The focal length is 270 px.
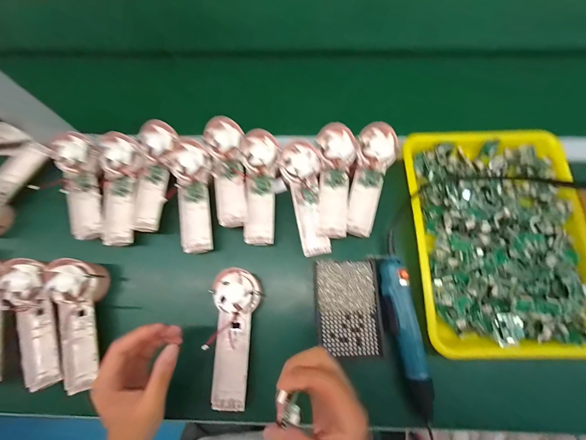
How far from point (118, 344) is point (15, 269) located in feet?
0.774

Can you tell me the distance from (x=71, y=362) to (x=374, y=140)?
0.533 metres

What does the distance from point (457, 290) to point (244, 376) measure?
1.026ft

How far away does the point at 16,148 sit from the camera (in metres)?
0.461

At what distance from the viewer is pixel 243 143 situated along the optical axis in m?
0.444

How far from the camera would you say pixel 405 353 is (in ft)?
1.180

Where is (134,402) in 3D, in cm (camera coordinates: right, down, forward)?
(-16.4, 18.8, 28.1)

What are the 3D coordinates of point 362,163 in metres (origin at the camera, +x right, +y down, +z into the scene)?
(0.113, -0.092, 0.439)

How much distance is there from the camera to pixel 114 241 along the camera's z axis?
41.1 cm

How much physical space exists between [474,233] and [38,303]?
2.085ft

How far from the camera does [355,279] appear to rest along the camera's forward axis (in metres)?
0.392

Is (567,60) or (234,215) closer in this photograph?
(234,215)

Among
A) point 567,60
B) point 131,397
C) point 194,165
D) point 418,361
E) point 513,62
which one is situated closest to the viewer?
point 131,397

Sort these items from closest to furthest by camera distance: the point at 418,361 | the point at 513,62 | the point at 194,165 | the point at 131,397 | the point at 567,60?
the point at 131,397
the point at 418,361
the point at 194,165
the point at 567,60
the point at 513,62

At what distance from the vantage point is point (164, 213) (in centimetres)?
41.9

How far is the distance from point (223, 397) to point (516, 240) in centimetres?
45.3

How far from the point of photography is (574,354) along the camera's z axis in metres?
0.354

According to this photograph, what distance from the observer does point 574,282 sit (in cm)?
35.0

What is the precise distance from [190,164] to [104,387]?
29.9 centimetres

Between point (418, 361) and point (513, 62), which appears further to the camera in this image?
point (513, 62)

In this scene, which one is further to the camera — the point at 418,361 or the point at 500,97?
the point at 500,97

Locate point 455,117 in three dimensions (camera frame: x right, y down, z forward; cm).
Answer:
(53.9, -34.1, 90.0)

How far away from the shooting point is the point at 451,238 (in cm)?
41.3
